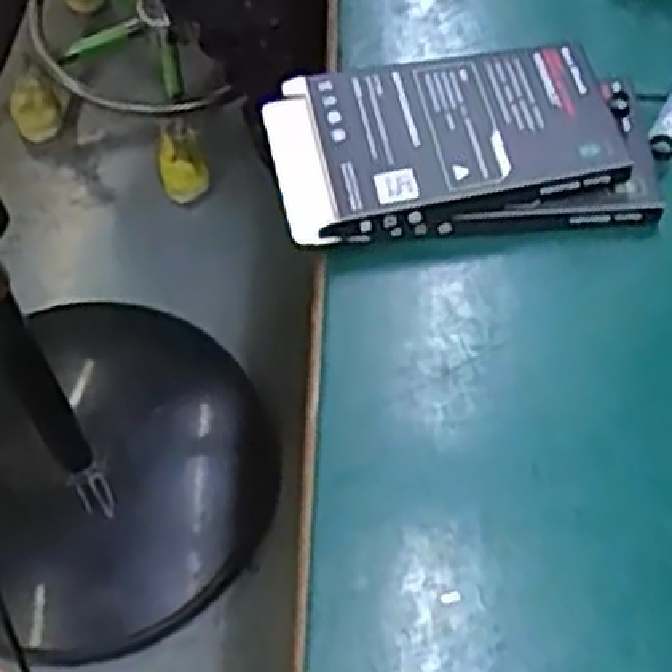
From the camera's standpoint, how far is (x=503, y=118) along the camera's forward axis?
0.510 meters

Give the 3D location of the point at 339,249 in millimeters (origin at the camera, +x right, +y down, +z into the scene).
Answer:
(2, -38, 510)

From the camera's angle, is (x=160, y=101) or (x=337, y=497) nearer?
(x=337, y=497)

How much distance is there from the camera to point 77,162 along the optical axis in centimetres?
144.6

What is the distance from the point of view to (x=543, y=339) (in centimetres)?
49.5

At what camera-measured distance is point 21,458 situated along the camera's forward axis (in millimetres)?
1226

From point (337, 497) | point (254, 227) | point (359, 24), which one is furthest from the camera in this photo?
point (254, 227)

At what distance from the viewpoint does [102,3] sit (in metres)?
1.467

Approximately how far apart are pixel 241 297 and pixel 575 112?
871 mm

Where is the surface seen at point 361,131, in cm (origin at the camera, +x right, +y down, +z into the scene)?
(1.1, -8.9, 50.3)

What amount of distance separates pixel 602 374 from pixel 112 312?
94.7cm

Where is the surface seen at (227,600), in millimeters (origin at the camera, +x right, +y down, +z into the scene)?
(-106, 261, 1166)

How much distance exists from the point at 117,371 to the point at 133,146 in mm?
278

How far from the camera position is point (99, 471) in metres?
1.205

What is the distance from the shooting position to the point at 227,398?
1.443 m

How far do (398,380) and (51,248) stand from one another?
99.9 cm

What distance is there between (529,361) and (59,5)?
3.825 ft

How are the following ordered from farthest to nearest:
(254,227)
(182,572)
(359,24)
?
(254,227) > (182,572) > (359,24)

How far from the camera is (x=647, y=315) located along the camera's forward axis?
1.636ft

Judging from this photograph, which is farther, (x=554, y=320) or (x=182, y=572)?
(x=182, y=572)

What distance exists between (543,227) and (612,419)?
3.66 inches

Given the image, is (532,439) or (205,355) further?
(205,355)

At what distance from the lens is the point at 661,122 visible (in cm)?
53.3
